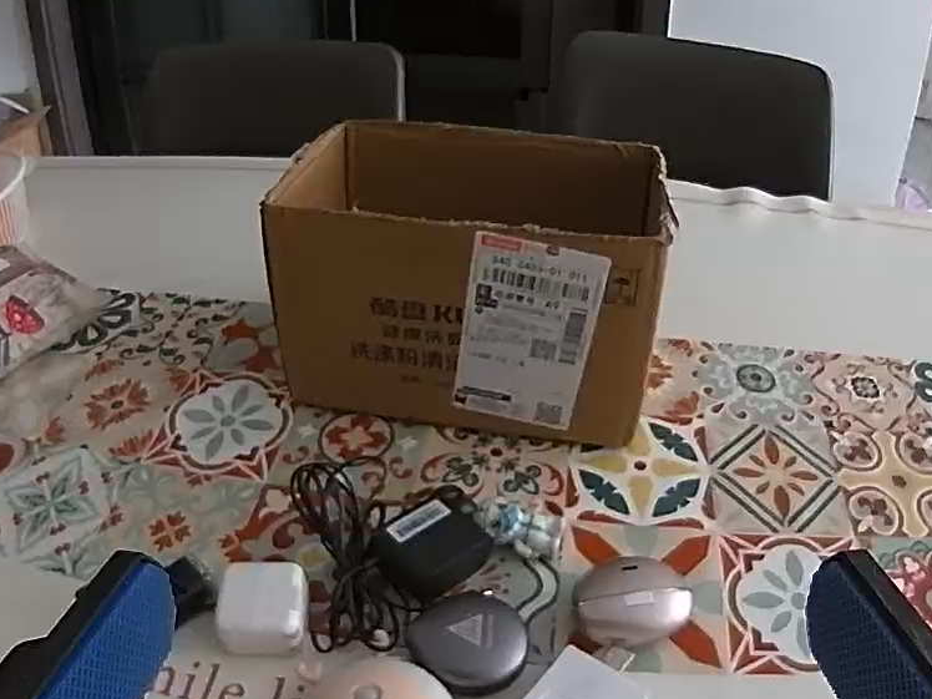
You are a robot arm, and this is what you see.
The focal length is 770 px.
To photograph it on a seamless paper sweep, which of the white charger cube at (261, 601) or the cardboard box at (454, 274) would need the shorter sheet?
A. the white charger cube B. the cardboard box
A
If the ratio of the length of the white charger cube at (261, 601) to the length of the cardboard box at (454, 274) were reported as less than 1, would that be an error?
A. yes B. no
B
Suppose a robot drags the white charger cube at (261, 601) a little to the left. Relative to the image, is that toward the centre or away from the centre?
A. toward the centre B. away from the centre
B
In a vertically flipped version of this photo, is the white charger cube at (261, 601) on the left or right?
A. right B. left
B
